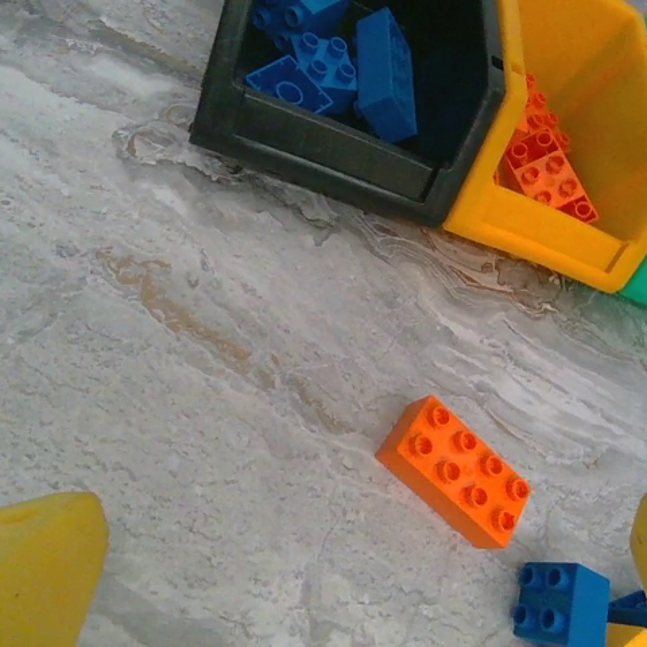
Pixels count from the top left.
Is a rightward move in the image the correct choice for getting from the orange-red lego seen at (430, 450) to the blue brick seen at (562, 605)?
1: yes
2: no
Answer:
1
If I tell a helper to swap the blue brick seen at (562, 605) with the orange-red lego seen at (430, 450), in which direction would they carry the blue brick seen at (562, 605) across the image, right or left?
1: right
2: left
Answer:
2
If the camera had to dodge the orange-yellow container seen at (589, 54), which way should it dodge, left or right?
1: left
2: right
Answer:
1
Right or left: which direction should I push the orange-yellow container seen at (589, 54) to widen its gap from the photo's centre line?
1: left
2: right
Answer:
2
